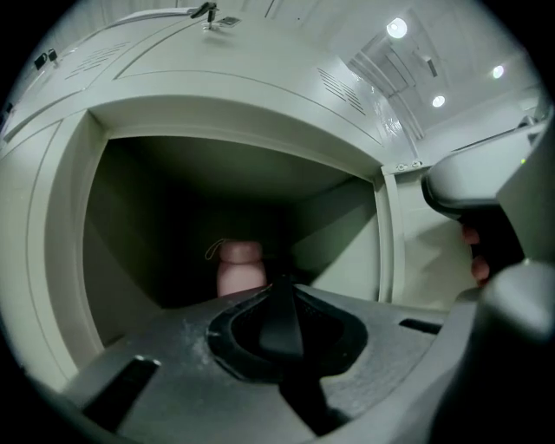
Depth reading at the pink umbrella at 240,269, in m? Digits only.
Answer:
0.158
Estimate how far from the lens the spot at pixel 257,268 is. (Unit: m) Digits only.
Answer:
0.170
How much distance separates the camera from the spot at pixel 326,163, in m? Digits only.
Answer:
0.103
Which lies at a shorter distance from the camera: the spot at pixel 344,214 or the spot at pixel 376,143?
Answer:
spot at pixel 376,143
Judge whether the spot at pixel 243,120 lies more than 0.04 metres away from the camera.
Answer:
yes
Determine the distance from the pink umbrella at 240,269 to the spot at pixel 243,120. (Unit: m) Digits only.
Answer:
0.155
